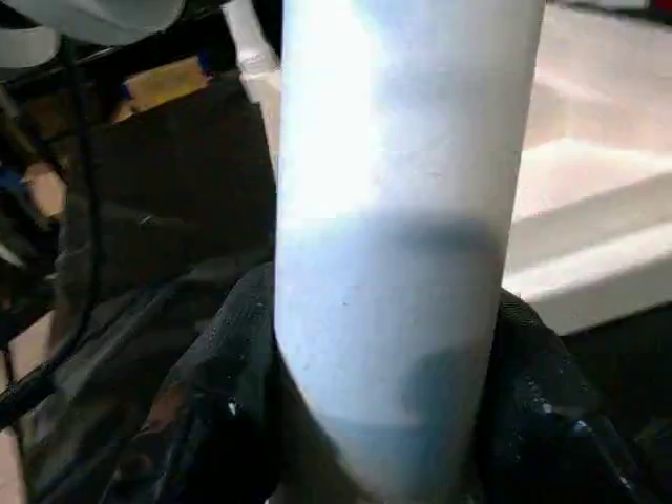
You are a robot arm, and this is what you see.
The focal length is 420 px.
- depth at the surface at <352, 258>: 6.4 centimetres
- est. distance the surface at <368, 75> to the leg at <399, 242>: 2.4 centimetres
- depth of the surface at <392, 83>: 5.8 centimetres
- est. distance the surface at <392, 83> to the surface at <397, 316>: 3.4 centimetres
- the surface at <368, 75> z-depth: 5.8 centimetres
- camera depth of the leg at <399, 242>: 6.3 centimetres
